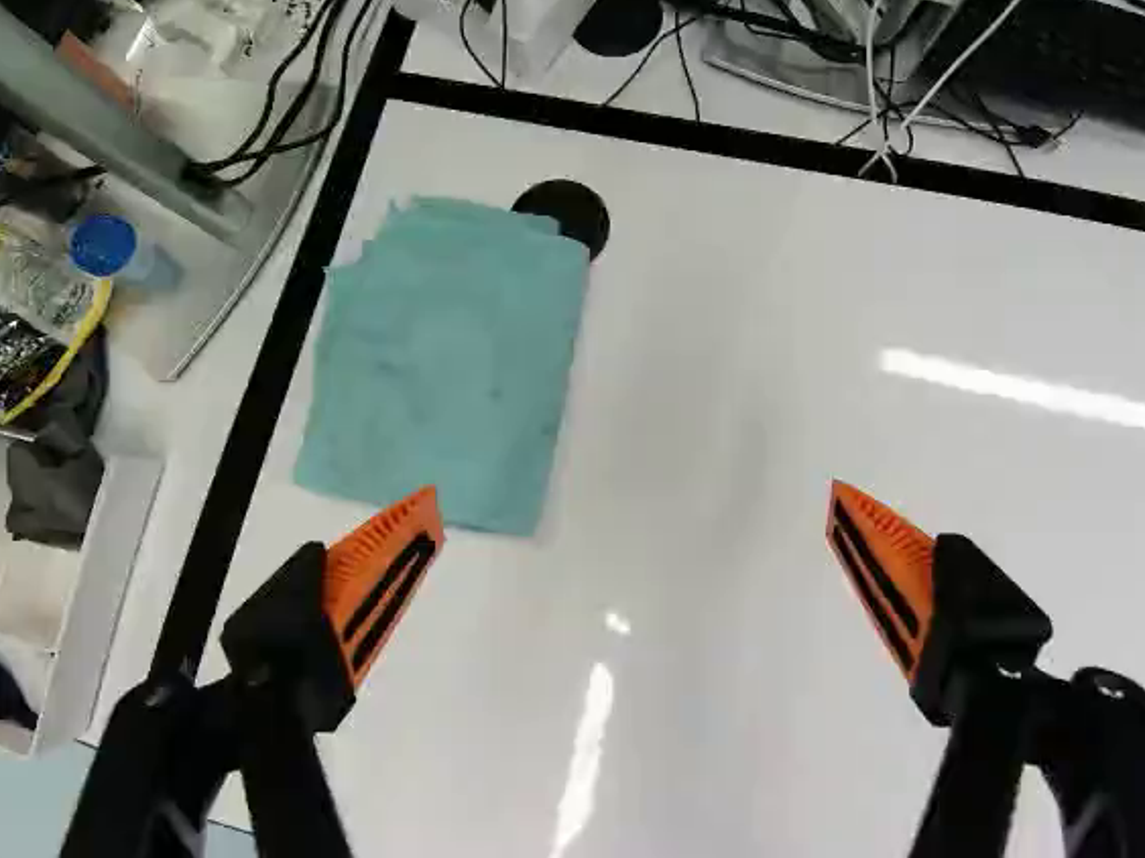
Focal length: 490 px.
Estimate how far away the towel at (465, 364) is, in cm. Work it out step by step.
Physical span ≈ 20.5 cm
Opposite edges: (317, 336), (567, 383)
Span in pixels = √((567 − 317)² + (383 − 336)²) = 254 px
Depth = focal length × physical span ÷ span in pixels = 490 × 20.5 ÷ 254 = 39.5 cm
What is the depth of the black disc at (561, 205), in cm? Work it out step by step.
Physical span ≈ 8.0 cm
Opposite edges: (531, 186), (606, 235)
Span in pixels = √((606 − 531)² + (235 − 186)²) = 90 px
Depth = focal length × physical span ÷ span in pixels = 490 × 8.0 ÷ 90 = 43.6 cm
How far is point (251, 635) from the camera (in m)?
0.107
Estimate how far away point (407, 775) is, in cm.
33.5
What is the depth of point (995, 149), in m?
0.421
